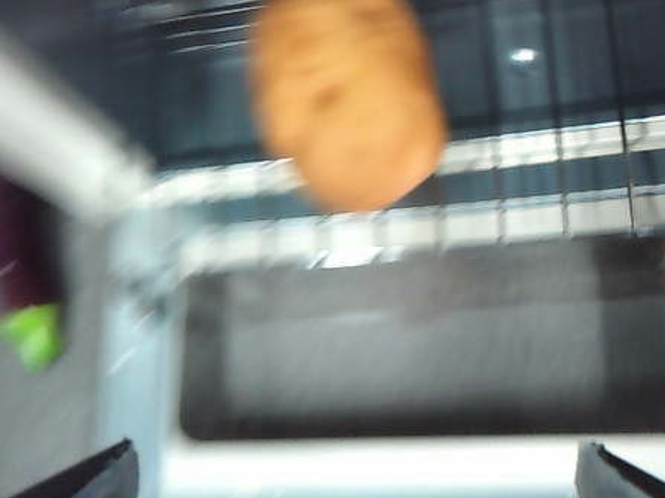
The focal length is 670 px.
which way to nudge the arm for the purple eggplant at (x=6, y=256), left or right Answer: left
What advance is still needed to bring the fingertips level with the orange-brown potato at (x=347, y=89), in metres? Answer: around 0.106 metres
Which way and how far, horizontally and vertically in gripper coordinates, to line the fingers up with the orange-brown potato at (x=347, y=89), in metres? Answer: 0.006 metres to the left and 0.066 metres up
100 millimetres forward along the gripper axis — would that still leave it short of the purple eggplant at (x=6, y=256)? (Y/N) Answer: Y
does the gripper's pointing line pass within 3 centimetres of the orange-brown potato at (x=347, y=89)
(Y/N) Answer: N
